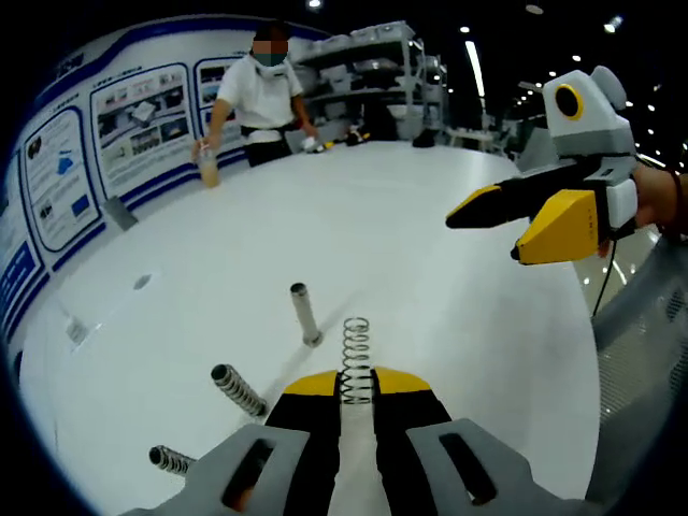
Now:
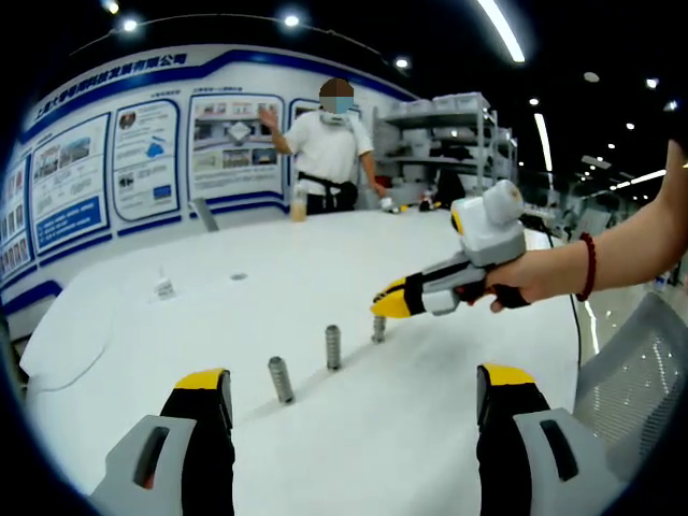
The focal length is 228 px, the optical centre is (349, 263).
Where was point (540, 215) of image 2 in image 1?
[477, 137]
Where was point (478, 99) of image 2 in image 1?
[402, 27]
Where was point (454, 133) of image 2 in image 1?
[376, 65]
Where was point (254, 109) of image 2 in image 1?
[156, 83]
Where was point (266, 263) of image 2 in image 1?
[171, 252]
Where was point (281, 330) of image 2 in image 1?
[185, 355]
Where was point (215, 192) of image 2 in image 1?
[132, 184]
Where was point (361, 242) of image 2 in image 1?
[281, 191]
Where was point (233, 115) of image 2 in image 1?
[135, 97]
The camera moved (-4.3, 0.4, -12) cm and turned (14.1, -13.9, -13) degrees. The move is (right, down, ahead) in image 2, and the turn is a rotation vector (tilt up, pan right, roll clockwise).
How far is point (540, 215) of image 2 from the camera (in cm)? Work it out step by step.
Same point in image 1: (477, 137)
Lens distortion: too large to triangulate
Depth by eye ≈ 386.2 cm
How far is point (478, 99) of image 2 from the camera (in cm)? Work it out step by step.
Same point in image 1: (402, 27)
Lens distortion: too large to triangulate
Depth by eye ≈ 158.1 cm
